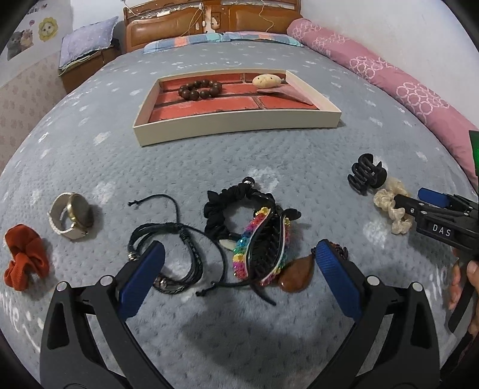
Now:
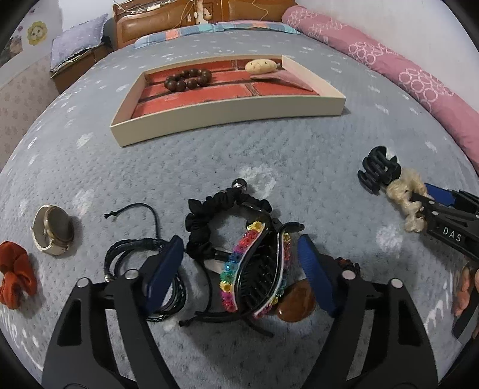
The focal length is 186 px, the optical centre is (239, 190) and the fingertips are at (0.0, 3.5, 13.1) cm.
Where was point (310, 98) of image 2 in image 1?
[310, 112]
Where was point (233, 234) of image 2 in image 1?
[243, 221]
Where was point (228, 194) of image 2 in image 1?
[240, 187]
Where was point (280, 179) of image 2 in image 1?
[282, 179]
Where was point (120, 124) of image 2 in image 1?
[141, 126]
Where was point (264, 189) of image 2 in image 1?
[268, 187]
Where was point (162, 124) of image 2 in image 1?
[179, 129]
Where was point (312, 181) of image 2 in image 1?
[309, 182]
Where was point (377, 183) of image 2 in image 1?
[365, 185]
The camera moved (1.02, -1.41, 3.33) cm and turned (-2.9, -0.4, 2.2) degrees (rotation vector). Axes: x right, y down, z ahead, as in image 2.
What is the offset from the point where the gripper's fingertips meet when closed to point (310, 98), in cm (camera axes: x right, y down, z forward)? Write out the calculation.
Same point in image 1: (310, 112)
Lens distortion: too large to triangulate
Depth ≈ 21.0 cm
Right of the camera ≈ 9.4 cm
Down from the camera ≈ -12.2 cm
Offset = (right, down, depth) - fingertips = (9.4, -12.2, 21.0) - (0.0, 3.5, 13.1) = (9.4, -15.7, 7.9) cm
Between the fingers? no
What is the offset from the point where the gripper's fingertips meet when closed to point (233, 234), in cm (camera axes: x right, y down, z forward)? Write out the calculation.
Same point in image 1: (243, 221)
Lens distortion: small
Without the rotation = (243, 221) rotated by (2.9, 0.4, -2.2) degrees = (245, 211)
Parallax in y = 211 - 234 = -23 px
Pixels from centre = 211 - 190 = 21 px
Depth = (focal length × move down - pixels from centre × move ahead) / parallax = (186 × (-1.41) - 21 × 3.33) / (-23) = (-262.26 - 69.93) / (-23) = -332.19 / (-23) = 14.4 cm
Right of the camera = (x - centre x) × depth / focal length = (233 - 239) × 14.4 / 186 = -0.5 cm
Down from the camera = (y - centre y) × depth / focal length = (234 - 190) × 14.4 / 186 = 3.4 cm
Offset = (right, down, depth) - fingertips = (-0.5, 3.4, 14.4) - (0.0, 3.5, 13.1) = (-0.5, -0.1, 1.3) cm
Between the fingers? maybe
